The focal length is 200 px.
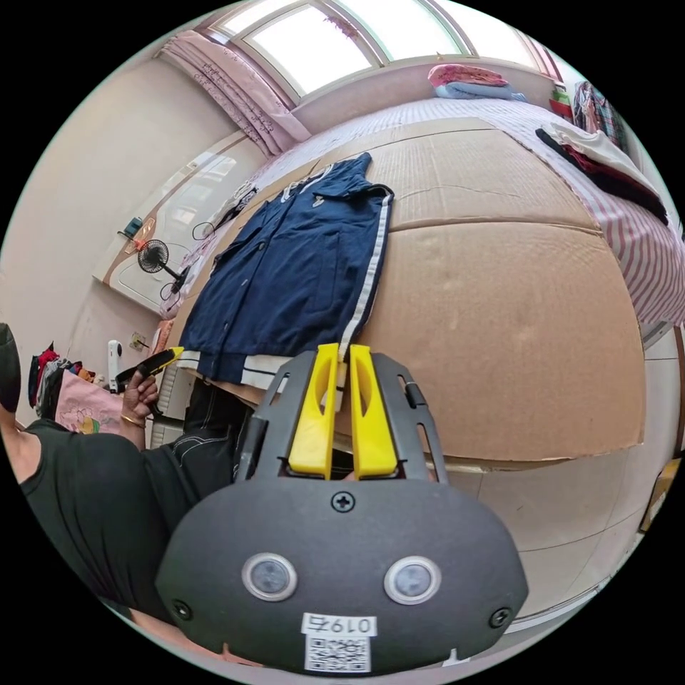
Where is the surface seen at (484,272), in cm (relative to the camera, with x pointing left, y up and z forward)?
(-20.0, 10.7, 23.4)

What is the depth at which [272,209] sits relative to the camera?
74.1cm

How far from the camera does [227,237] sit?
99.0cm

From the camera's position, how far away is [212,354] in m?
0.462

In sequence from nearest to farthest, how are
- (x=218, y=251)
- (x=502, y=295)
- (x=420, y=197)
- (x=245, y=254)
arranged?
(x=502, y=295), (x=420, y=197), (x=245, y=254), (x=218, y=251)

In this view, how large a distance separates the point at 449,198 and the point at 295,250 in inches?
14.63

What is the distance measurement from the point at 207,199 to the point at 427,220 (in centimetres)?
261.5

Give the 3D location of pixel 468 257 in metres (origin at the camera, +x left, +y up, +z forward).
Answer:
(-0.188, 0.137, 0.253)

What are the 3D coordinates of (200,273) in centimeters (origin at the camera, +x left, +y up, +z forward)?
(86.0, 44.4, 97.3)

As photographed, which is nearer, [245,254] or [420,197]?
[420,197]

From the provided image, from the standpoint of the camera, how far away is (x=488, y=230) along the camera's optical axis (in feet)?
0.815

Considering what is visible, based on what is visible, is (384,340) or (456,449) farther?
(384,340)

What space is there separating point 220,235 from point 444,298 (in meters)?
1.658

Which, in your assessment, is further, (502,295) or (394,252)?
(394,252)

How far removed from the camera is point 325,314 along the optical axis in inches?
12.56

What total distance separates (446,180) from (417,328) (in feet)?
1.288

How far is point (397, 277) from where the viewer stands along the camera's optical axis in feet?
0.987

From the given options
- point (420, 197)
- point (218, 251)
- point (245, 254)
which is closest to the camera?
point (420, 197)

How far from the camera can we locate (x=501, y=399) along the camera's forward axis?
18.2 cm

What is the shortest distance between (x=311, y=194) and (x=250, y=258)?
12.47 inches

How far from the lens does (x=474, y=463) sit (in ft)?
0.580

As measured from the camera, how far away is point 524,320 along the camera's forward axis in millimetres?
190

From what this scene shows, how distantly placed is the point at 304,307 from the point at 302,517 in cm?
33.4
